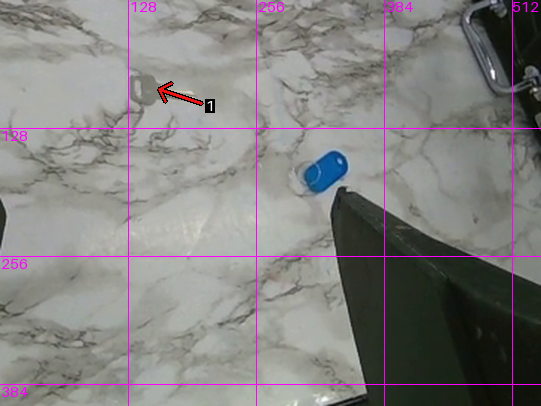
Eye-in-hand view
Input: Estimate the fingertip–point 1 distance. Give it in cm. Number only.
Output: 29.4
